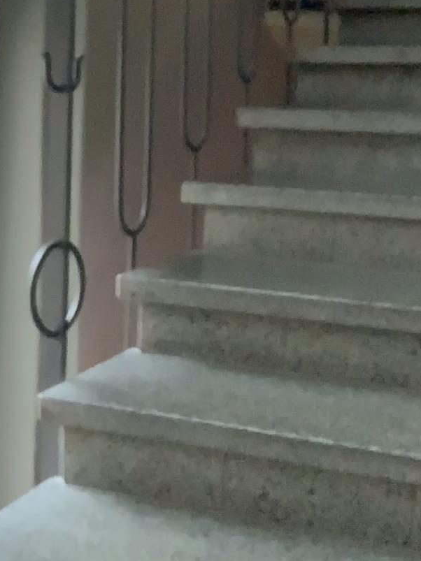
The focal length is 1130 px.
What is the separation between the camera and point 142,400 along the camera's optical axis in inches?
77.7

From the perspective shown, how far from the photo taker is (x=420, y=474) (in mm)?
1780

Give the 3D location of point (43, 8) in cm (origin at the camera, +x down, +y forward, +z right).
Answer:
(-63, 256, -39)

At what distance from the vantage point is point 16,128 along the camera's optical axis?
2477 mm

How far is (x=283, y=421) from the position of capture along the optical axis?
1.91m

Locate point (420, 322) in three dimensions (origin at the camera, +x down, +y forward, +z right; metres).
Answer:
(0.07, 2.03, 0.37)

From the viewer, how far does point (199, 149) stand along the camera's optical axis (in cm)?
281

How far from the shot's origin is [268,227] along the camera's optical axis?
8.18 feet

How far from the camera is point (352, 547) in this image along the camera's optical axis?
1.82 m

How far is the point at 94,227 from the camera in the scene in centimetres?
286

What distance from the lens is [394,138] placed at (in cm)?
269
